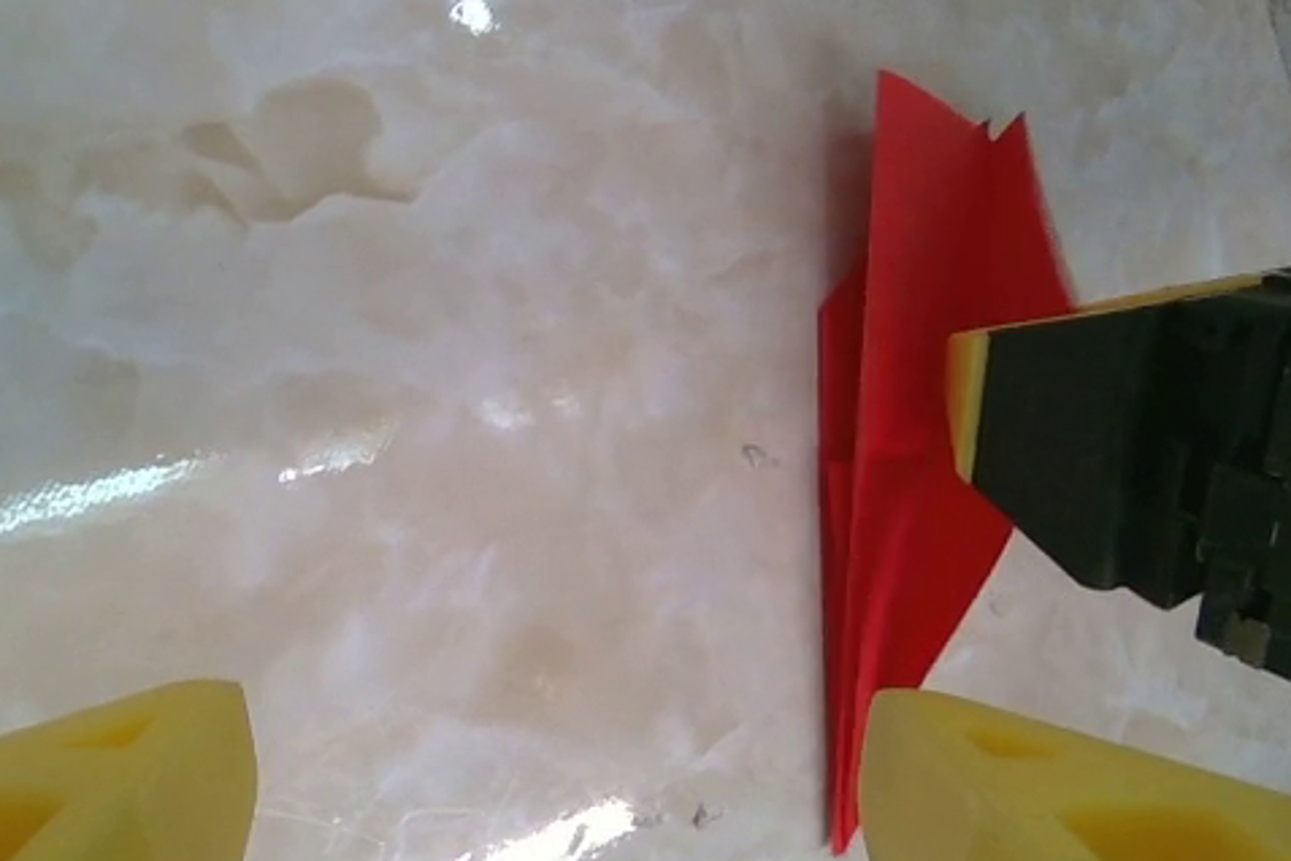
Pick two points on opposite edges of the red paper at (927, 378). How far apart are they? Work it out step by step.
Real size ≈ 18.4 cm
Opposite edges: (828, 768), (990, 136)
Size in the image = sqrt((990 - 828)^2 + (768 - 136)^2) = 652 px
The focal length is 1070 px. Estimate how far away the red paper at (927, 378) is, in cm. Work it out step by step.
Distance = focal length * real size / size in the image = 1070 * 18.4 / 652 = 30.2 cm
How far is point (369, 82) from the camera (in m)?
0.216
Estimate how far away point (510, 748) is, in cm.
21.4
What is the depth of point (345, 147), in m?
0.212
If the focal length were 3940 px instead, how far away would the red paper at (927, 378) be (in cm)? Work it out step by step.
Distance = focal length * real size / size in the image = 3940 * 18.4 / 652 = 111.2 cm
